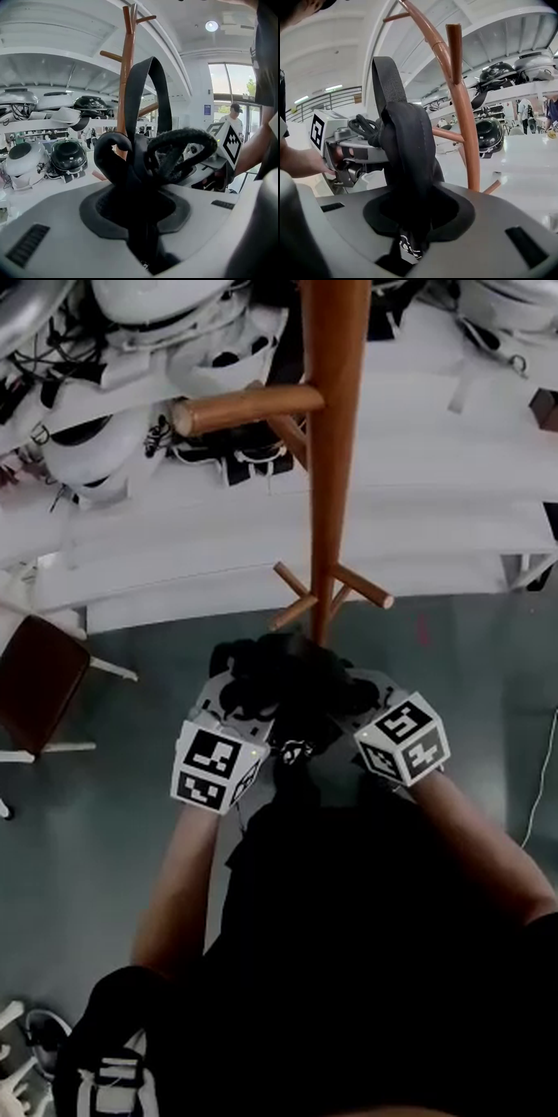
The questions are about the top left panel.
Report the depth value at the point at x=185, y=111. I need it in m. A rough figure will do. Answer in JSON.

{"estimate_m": 4.03}

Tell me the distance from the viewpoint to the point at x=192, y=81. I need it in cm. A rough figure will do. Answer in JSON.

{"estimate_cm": 347}

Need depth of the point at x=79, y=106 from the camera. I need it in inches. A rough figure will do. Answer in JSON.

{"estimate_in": 22}

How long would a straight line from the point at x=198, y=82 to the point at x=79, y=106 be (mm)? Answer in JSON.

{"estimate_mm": 5346}

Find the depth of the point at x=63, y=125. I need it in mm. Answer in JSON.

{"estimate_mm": 338}

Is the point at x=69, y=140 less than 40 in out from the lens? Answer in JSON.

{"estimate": true}

